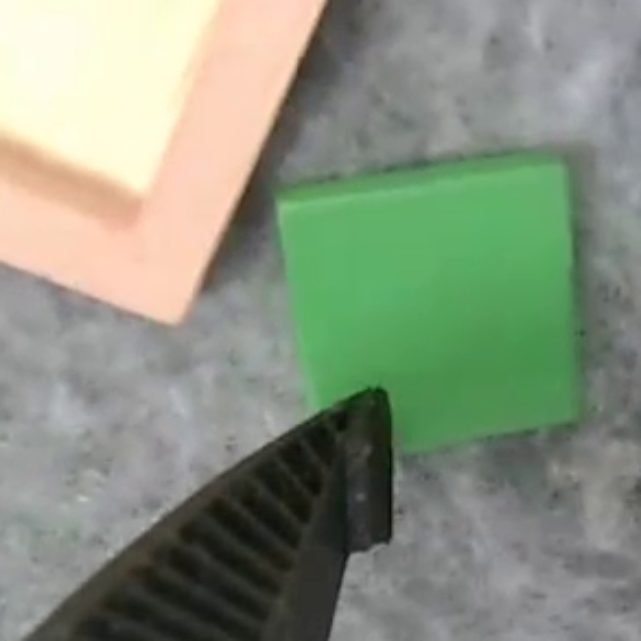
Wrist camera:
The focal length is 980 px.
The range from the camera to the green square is 121 millimeters.
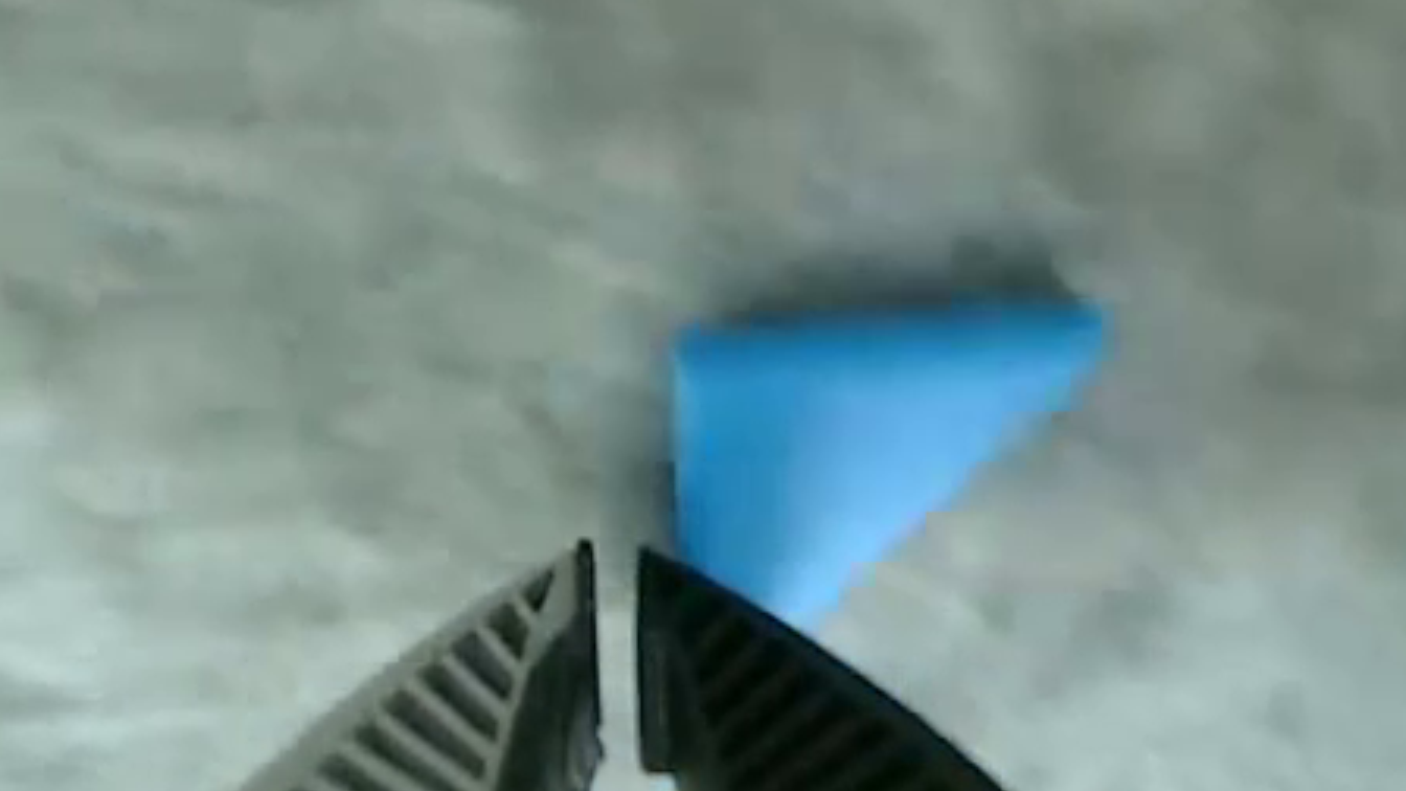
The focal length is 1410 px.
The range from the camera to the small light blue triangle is 116 millimeters.
